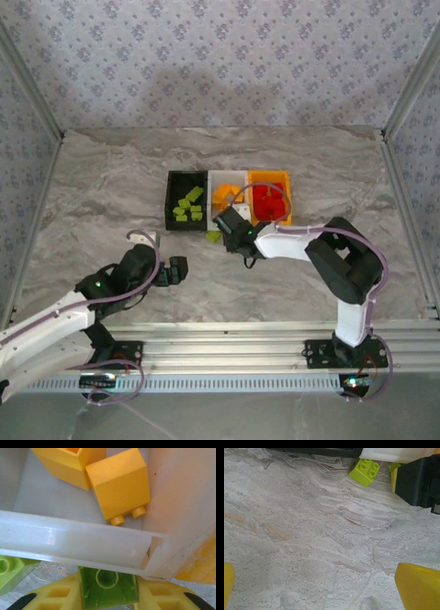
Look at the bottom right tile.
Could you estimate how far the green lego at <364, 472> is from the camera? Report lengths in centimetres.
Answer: about 22 centimeters
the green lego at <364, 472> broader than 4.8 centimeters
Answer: nope
